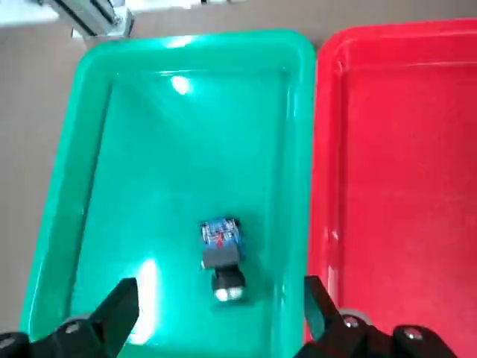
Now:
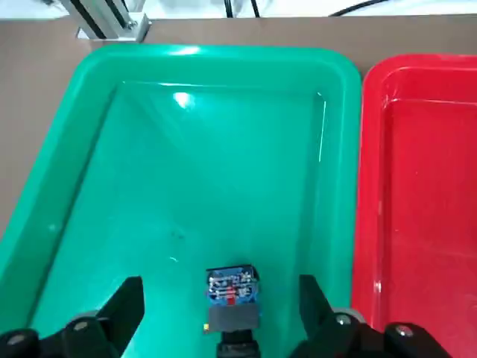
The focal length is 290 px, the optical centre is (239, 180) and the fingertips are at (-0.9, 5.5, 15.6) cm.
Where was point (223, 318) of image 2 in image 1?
[214, 258]
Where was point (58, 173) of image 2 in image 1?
[76, 163]
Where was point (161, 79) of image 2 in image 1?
[149, 68]
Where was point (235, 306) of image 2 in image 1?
[222, 248]
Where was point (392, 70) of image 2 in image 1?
[341, 42]
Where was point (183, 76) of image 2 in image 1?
[168, 64]
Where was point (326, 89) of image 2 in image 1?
[289, 64]
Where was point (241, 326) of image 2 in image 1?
[228, 262]
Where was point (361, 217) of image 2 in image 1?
[316, 171]
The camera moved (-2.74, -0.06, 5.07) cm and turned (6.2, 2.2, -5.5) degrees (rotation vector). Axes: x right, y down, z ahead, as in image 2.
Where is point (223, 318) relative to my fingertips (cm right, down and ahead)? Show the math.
Same point in image 1: (214, 258)
Lens distortion: small
Corrected for the turn = (214, 258) rotated by (-6.2, -2.2, 5.5) degrees = (192, 290)
Parallax in x = 192 - 223 = -31 px
Pixels from centre = 192 - 239 = -47 px
Depth = (focal length × move right - pixels from centre × move ahead) / parallax = (290 × (-2.74) - (-47) × 5.07) / (-31) = (-794.6 - (-238.29)) / (-31) = -556.31 / (-31) = 17.9 cm
Right of the camera = (x - centre x) × depth / focal length = (223 - 239) × 17.9 / 290 = -1.0 cm
Down from the camera = (y - centre y) × depth / focal length = (318 - 180) × 17.9 / 290 = 8.5 cm
Offset = (right, down, depth) - fingertips = (-1.0, 8.5, 17.9) - (-0.9, 5.5, 15.6) = (-0.1, 3.0, 2.3) cm
Would closing now pinch that exact spot? no
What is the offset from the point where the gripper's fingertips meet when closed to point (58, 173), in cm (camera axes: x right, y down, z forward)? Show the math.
Same point in image 1: (76, 163)
Lens distortion: small
Corrected for the turn = (76, 163) rotated by (-6.2, -2.2, 5.5) degrees = (63, 178)
Parallax in x = 63 - 58 = 5 px, too small to triangulate
Estimated depth ≈ 25.3 cm
Right of the camera ≈ -16.0 cm
Down from the camera ≈ -0.6 cm
Offset = (right, down, depth) - fingertips = (-16.0, -0.6, 25.3) - (-0.9, 5.5, 15.6) = (-15.1, -6.1, 9.7) cm
Would closing now pinch that exact spot? no
